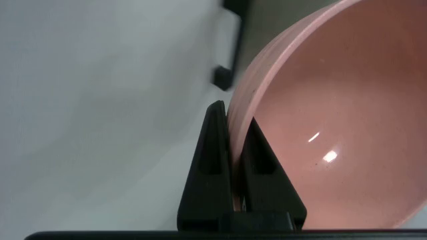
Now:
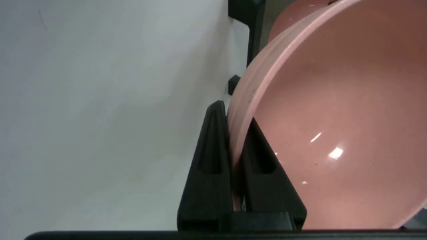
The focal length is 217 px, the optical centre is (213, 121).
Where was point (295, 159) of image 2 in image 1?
hidden
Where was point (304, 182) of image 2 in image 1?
hidden
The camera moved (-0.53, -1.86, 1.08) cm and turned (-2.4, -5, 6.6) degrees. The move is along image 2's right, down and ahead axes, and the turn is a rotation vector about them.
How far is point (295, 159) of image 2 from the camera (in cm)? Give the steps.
Same point in image 1: hidden, so can't triangulate
Depth by eye ≈ 15.6 cm
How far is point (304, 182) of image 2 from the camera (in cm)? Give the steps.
Same point in image 1: hidden, so can't triangulate
Depth by eye ≈ 15.7 cm
